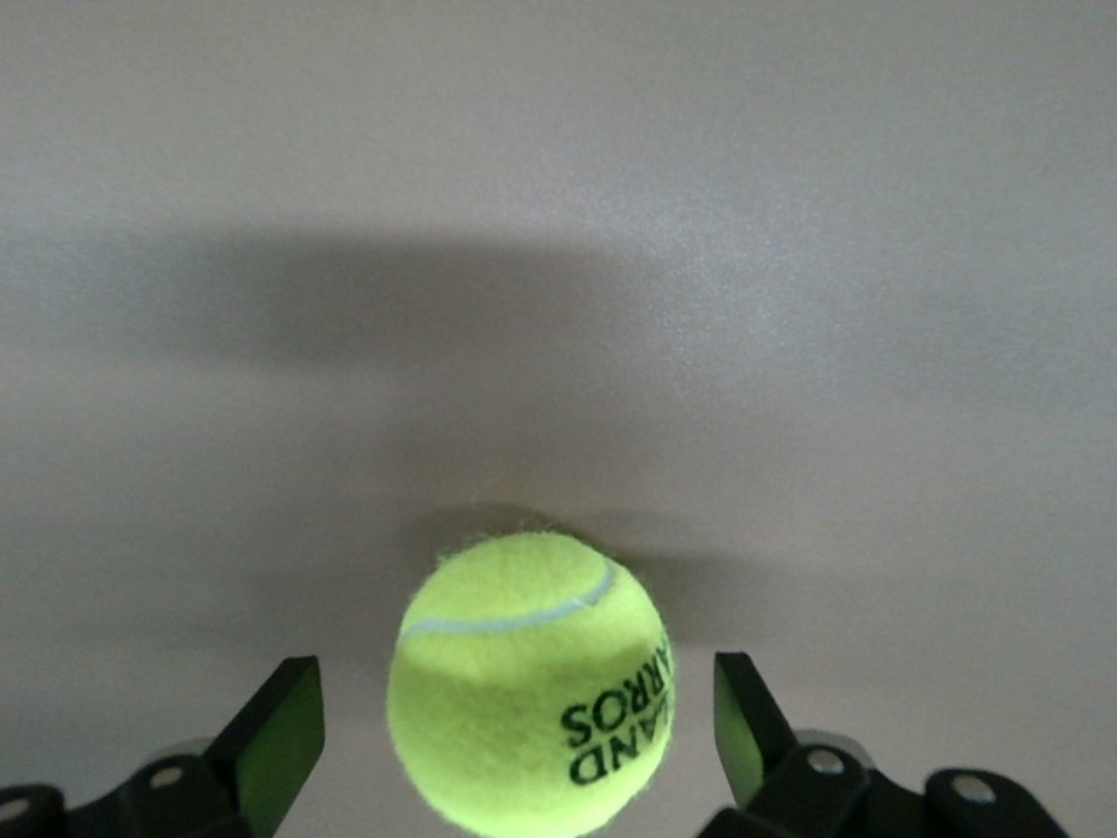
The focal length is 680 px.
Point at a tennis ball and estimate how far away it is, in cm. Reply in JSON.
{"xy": [533, 671], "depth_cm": 13.5}
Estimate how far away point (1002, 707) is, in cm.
20.1
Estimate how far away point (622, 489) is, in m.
0.184
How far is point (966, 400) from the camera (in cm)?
18.3
